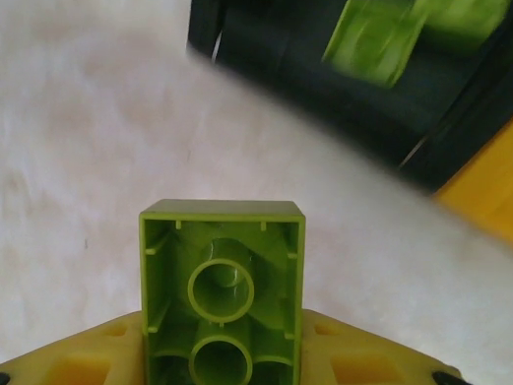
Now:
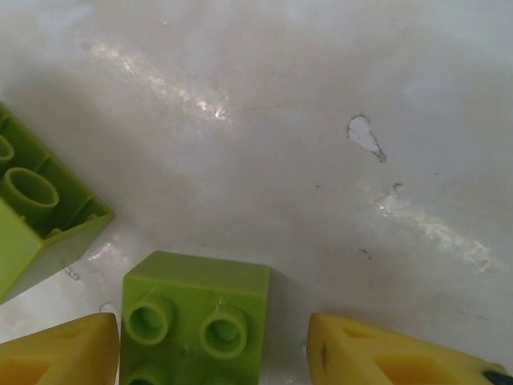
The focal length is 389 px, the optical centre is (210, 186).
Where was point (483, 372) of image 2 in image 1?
on the gripper
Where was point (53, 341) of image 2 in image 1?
on the gripper
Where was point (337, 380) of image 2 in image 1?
on the gripper
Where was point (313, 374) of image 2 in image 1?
on the gripper
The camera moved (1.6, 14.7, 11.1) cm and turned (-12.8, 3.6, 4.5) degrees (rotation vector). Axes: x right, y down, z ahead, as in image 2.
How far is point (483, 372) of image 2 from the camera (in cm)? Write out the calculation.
Match in image 1: it moves with the camera, so can't triangulate
Estimated depth ≈ 6.3 cm
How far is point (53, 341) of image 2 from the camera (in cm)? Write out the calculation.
Match in image 1: it moves with the camera, so can't triangulate
Estimated depth ≈ 7.5 cm
